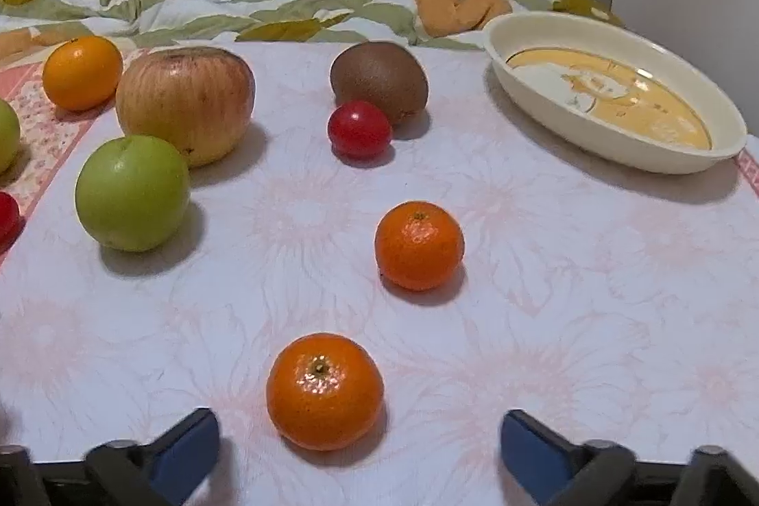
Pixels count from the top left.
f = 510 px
Of the small mandarin and the kiwi, the one with the larger depth is the kiwi.
As for the cream oval dish and the yellow-red apple, the farther away is the cream oval dish.
The breadth of the small mandarin is about four centimetres.
